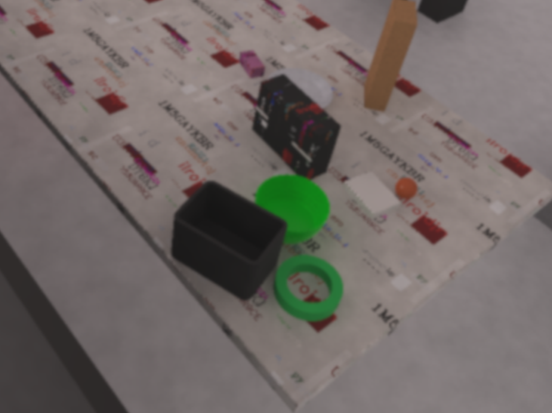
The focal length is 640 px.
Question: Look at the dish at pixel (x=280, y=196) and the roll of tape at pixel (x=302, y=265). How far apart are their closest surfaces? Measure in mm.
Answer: 27 mm.

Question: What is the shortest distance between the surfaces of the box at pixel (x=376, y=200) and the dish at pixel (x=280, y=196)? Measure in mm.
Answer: 89 mm.

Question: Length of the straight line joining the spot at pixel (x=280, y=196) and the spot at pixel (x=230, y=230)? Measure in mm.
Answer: 128 mm.

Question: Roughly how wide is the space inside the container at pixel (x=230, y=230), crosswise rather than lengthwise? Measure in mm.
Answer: 96 mm.

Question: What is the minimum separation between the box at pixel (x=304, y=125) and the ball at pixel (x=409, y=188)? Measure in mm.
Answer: 133 mm.

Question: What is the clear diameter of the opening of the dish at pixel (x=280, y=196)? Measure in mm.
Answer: 130 mm.

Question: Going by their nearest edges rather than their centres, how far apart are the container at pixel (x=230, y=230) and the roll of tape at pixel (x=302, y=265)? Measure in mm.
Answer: 11 mm.

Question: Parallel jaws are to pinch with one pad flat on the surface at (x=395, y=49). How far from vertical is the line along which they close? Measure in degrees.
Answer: 90°.

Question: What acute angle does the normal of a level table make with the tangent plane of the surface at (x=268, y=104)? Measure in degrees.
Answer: 0°.

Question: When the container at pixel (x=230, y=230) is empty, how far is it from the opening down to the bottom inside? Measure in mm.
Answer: 92 mm.

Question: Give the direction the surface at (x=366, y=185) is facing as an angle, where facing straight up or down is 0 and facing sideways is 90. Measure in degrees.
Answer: 0°.

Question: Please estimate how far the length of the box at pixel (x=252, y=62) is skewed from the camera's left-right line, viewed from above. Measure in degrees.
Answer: 64°.

